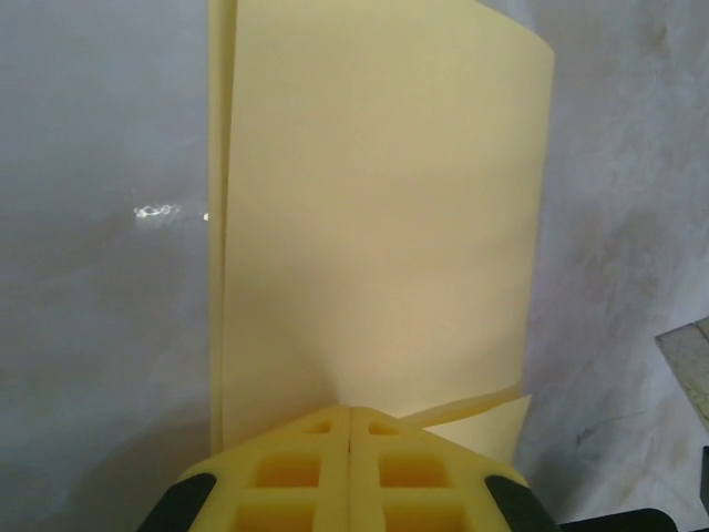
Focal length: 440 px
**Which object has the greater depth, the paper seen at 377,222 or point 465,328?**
Point 465,328 is further.

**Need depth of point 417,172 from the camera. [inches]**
It's 4.0 in away.

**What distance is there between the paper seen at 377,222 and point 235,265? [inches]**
About 1.3 in, straight-line.

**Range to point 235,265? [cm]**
I'd estimate 7.9 cm.

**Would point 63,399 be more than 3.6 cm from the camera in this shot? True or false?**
True

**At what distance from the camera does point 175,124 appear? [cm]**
7.0 cm or so.

